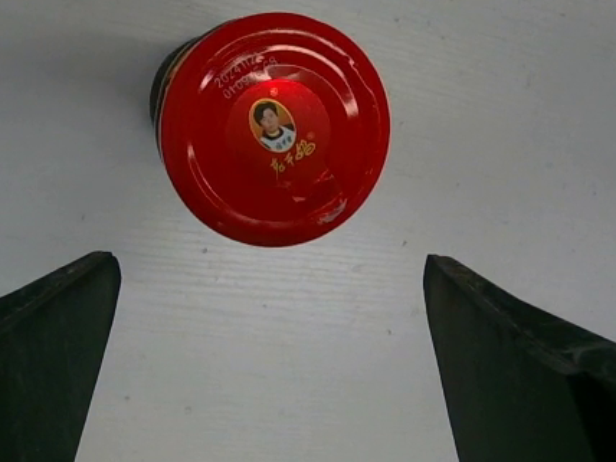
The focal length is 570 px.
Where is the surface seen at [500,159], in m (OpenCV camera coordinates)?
(0.113, -0.043, 0.335)

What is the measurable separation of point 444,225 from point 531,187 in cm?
6.2

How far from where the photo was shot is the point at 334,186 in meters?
0.16

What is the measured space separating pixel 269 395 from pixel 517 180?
0.638ft

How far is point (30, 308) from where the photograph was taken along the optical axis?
0.10m

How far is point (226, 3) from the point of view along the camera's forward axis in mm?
268

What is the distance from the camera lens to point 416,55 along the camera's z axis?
0.994 ft

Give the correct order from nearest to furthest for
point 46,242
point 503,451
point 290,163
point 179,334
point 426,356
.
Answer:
point 503,451, point 290,163, point 46,242, point 179,334, point 426,356

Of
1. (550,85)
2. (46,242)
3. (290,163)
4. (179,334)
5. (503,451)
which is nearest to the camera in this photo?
(503,451)

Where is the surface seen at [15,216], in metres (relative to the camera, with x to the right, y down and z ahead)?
(-0.141, -0.007, 0.266)

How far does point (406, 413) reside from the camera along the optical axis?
365 mm

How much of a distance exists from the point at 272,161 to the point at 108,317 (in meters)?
0.06

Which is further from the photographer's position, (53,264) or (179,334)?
(179,334)

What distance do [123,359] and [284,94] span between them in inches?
8.07

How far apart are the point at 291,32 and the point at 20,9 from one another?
6.42 inches

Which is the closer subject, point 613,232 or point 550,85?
point 550,85

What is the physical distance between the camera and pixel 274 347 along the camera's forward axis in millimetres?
326

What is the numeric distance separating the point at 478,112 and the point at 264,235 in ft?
0.68

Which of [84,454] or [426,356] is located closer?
[84,454]

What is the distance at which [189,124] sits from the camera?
14.6 centimetres

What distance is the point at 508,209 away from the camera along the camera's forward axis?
34.6cm

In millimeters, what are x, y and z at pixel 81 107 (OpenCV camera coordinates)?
(-108, -59, 261)

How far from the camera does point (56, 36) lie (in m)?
0.25
